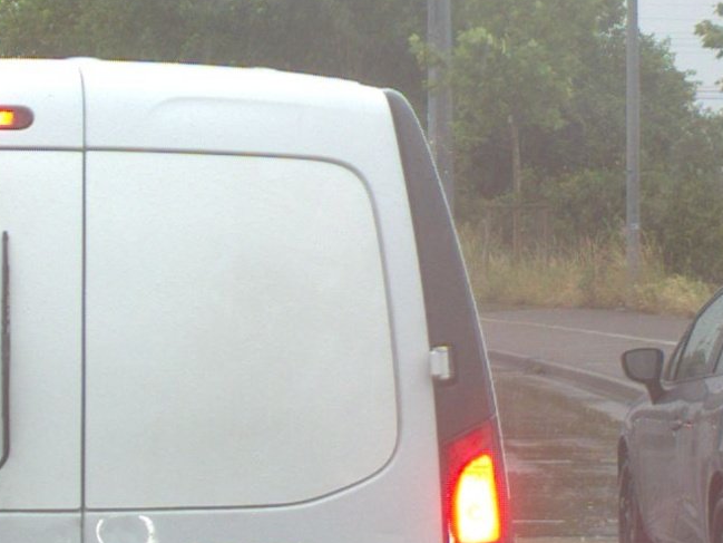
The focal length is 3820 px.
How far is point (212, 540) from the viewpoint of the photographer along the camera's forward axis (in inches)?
228

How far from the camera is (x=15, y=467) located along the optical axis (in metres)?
5.76

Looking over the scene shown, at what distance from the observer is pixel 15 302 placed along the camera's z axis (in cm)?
575

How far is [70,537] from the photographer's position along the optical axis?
18.9 ft

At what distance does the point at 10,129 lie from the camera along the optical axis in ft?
19.2

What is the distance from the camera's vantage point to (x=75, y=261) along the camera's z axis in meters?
5.79

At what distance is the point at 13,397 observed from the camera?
575 cm

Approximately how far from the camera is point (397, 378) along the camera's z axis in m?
5.86

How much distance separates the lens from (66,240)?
228 inches
